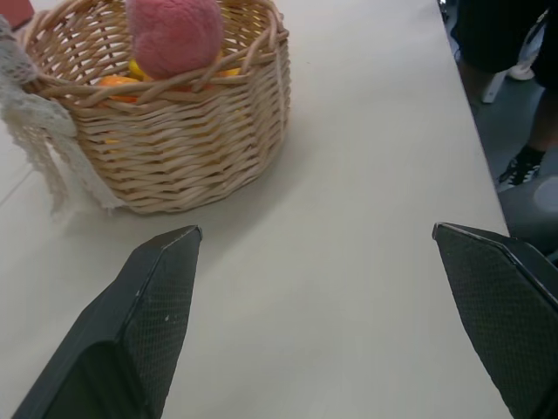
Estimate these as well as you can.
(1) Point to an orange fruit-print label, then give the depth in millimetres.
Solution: I don't see the orange fruit-print label anywhere in the frame.
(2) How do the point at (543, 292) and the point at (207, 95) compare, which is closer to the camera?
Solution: The point at (543, 292)
